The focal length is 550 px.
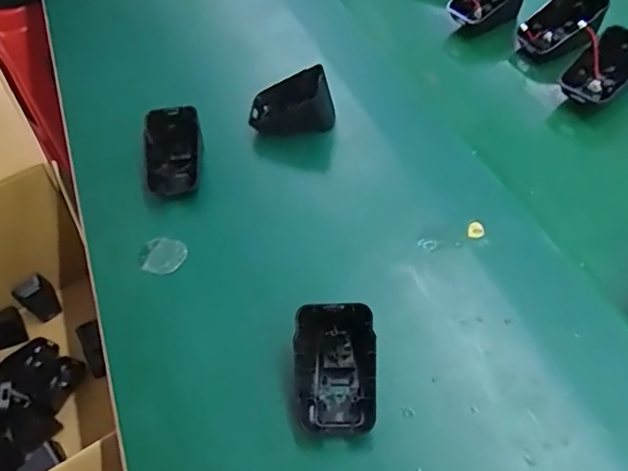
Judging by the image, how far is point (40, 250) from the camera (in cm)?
70.9

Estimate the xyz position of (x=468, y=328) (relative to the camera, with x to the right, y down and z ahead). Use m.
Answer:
(0.093, 0.056, 0.333)

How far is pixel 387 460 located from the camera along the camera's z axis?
29.3cm

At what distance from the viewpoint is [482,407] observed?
30.5cm

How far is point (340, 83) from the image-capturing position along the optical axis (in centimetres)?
47.6

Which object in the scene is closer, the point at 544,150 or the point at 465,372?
the point at 465,372

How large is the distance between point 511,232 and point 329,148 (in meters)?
0.156

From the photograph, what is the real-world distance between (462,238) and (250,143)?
195mm

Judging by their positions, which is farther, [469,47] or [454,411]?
[469,47]

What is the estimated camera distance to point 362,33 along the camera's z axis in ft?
1.745

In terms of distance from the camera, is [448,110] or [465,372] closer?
[465,372]

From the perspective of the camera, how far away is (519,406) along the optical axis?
0.994 feet

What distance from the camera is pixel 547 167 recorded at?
0.412m

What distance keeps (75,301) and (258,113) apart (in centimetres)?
42.9

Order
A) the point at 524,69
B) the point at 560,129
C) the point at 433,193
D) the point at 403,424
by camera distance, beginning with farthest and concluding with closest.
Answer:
the point at 524,69 → the point at 560,129 → the point at 433,193 → the point at 403,424

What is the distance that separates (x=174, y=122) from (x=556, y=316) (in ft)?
1.011

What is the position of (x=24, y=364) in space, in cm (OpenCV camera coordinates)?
(-36.9, 16.5, 69.0)

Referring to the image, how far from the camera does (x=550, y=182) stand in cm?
40.2

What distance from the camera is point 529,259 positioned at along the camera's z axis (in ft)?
1.169

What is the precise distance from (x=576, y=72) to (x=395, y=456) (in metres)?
0.330

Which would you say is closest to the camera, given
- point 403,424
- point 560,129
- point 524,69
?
point 403,424

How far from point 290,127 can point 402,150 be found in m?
0.093

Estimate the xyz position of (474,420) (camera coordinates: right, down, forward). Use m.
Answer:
(0.088, 0.101, 0.301)
